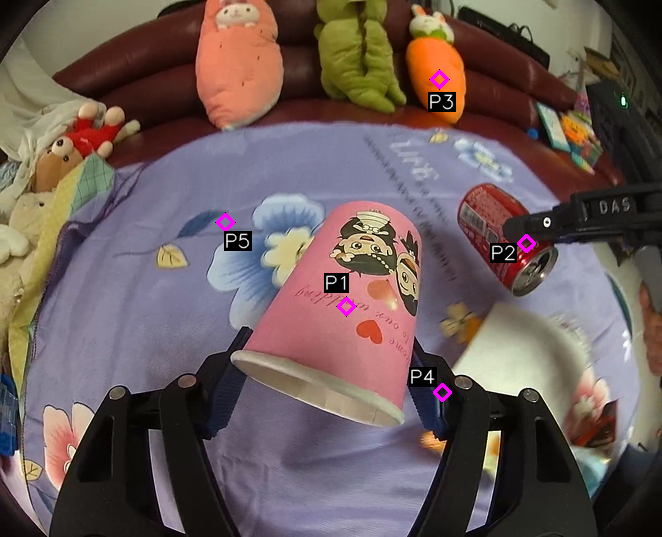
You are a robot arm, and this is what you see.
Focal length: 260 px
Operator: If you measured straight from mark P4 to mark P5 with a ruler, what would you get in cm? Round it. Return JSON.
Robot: {"answer_cm": 26}
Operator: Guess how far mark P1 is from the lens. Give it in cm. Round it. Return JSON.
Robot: {"answer_cm": 8}
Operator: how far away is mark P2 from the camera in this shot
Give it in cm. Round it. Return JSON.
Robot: {"answer_cm": 14}
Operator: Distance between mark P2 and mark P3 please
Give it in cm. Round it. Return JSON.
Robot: {"answer_cm": 81}
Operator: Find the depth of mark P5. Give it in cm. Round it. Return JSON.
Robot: {"answer_cm": 26}
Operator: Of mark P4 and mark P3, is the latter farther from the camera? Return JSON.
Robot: {"answer": true}
